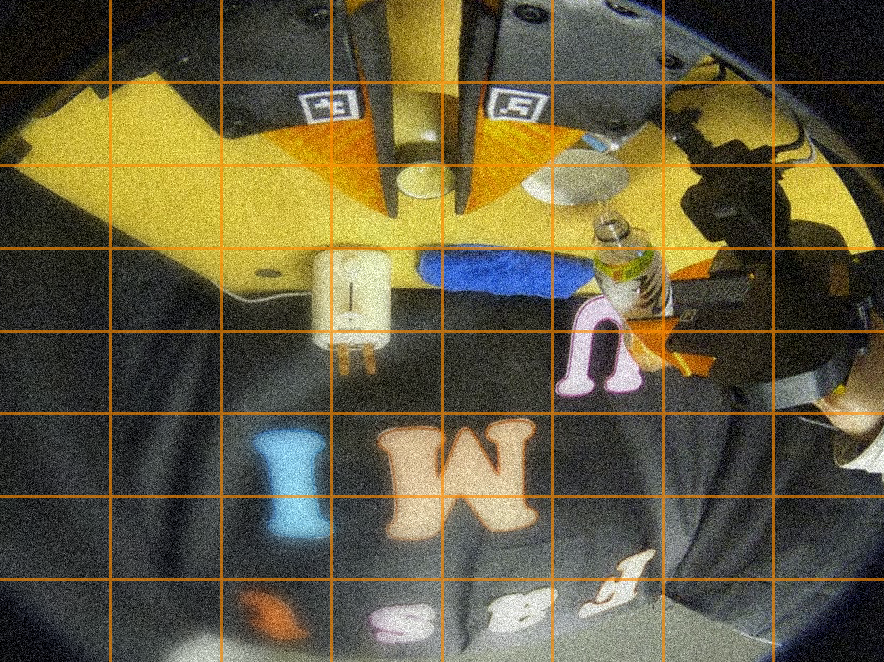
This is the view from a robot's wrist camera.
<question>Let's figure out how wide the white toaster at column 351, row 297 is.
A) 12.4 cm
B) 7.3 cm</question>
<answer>A</answer>
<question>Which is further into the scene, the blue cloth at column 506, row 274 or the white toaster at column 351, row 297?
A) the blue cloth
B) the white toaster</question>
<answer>A</answer>
